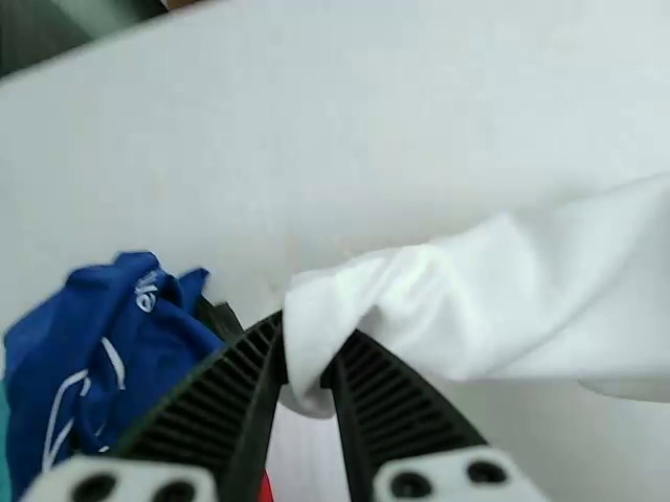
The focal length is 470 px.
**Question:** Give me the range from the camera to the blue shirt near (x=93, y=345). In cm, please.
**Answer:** The camera is 29.9 cm from the blue shirt near (x=93, y=345).

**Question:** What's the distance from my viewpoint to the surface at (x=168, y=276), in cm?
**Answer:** The surface at (x=168, y=276) sits about 34.0 cm away.

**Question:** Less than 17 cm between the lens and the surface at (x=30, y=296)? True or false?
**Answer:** false

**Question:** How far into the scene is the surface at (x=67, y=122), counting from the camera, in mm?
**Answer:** Estimated at 467 mm.

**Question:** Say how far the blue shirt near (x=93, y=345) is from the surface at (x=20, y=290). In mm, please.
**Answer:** I get 184 mm.

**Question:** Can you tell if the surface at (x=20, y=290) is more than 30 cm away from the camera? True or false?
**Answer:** true

